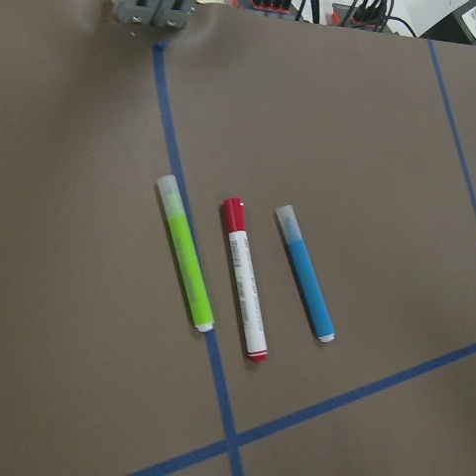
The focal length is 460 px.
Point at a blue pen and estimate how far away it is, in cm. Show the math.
Position in the image: (323, 329)
Endpoints: (284, 206), (328, 341)
Size in the image = sqrt((328 - 284)^2 + (341 - 206)^2) = 142 px
Actual size ≈ 13.1 cm
Depth = focal length * actual size / size in the image = 460 * 13.1 / 142 = 42.4 cm
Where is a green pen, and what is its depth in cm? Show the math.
Position in the image: (168, 183)
Endpoints: (165, 175), (206, 331)
Size in the image = sqrt((206 - 165)^2 + (331 - 175)^2) = 161 px
Actual size ≈ 13.3 cm
Depth = focal length * actual size / size in the image = 460 * 13.3 / 161 = 38.0 cm
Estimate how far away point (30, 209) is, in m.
0.34
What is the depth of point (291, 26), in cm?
50.4
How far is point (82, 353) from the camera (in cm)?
33.3
